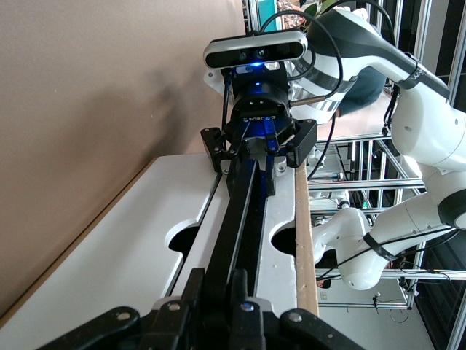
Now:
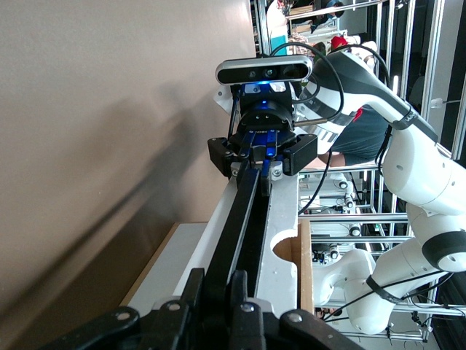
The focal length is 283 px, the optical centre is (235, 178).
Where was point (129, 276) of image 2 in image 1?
[100, 201]
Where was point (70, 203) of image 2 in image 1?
[14, 89]
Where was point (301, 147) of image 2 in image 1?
moved
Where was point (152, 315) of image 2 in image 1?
on the gripper
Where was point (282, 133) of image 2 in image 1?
moved
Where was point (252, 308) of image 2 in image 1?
on the gripper
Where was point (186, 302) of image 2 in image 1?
on the gripper
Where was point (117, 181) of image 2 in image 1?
[80, 87]
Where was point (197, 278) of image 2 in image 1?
on the gripper
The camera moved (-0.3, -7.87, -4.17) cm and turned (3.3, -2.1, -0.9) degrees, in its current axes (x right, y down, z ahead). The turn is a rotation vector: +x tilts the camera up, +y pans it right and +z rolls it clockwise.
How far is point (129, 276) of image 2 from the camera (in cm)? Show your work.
Same point in image 1: (100, 201)
Lens distortion: small
Corrected for the turn = (100, 201) rotated by (-3.3, 2.1, 0.9) degrees = (111, 215)
Disparity in y = 215 - 276 = -61 px
Pixels from centre = 215 - 178 = 37 px
Depth = (focal length × move down - pixels from centre × move ahead) / disparity = (283 × (-7.87) - 37 × (-4.17)) / (-61) = (-2227.21 - (-154.29)) / (-61) = -2072.92 / (-61) = 34.0 cm
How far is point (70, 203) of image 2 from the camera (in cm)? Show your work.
Same point in image 1: (14, 89)
Lens distortion: small
Corrected for the turn = (14, 89) rotated by (-3.3, 2.1, 0.9) degrees = (35, 106)
Disparity in y = 106 - 203 = -97 px
Pixels from centre = 106 - 178 = -72 px
Depth = (focal length × move down - pixels from centre × move ahead) / disparity = (283 × (-7.87) - (-72) × (-4.17)) / (-97) = (-2227.21 - 300.24) / (-97) = -2527.45 / (-97) = 26.1 cm
